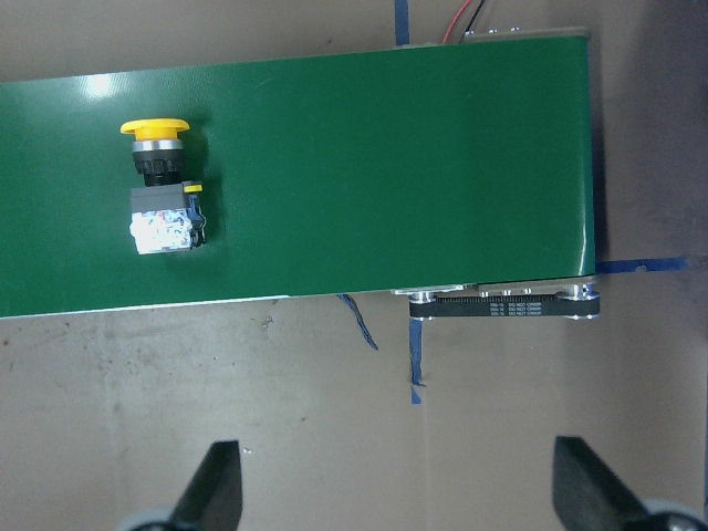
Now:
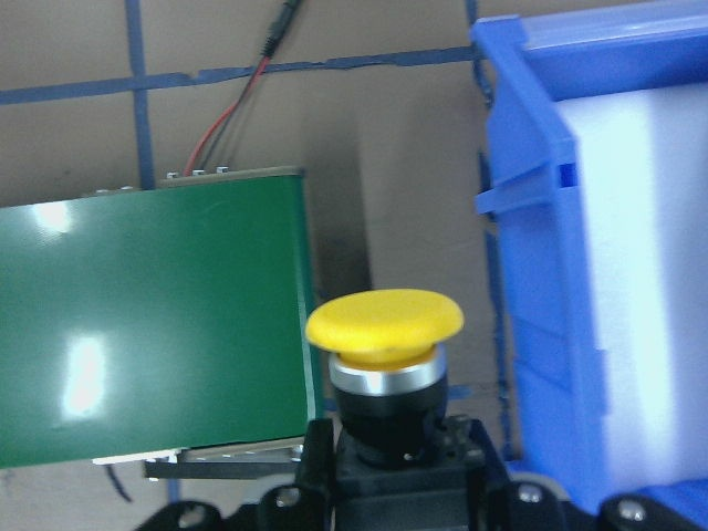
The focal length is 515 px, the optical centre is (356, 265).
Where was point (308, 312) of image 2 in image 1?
[586, 166]
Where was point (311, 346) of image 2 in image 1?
[588, 197]
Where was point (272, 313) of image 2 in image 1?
[556, 165]
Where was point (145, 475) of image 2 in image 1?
[409, 314]
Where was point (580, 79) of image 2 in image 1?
out of view
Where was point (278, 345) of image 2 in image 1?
[558, 194]
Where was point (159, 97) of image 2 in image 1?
out of view
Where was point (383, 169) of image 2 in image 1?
[621, 51]
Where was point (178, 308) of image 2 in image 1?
[472, 156]
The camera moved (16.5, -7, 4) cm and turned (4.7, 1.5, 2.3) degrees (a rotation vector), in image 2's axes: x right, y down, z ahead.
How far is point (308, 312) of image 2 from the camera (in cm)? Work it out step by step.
Same point in image 1: (586, 166)
Lens distortion: small
With the camera's turn undone = (586, 166) rotated by (-4.7, -1.5, -2.3) degrees = (564, 201)
Disparity in x = 564 − 308 = 256 px
Pixels from centre = 564 − 356 = 208 px
Depth = (focal length × move right − pixels from centre × move ahead) ÷ disparity = (515 × 16.5 − 208 × 4) ÷ 256 = (8497.5 − 832) ÷ 256 = 7665.5 ÷ 256 = 29.9 cm
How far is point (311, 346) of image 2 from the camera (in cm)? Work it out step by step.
Same point in image 1: (588, 197)
Lens distortion: small
With the camera's turn undone = (588, 197) rotated by (-4.7, -1.5, -2.3) degrees = (568, 231)
Disparity in x = 568 − 311 = 257 px
Pixels from centre = 568 − 356 = 212 px
Depth = (focal length × move right − pixels from centre × move ahead) ÷ disparity = (515 × 16.5 − 212 × 4) ÷ 257 = (8497.5 − 848) ÷ 257 = 7649.5 ÷ 257 = 29.8 cm
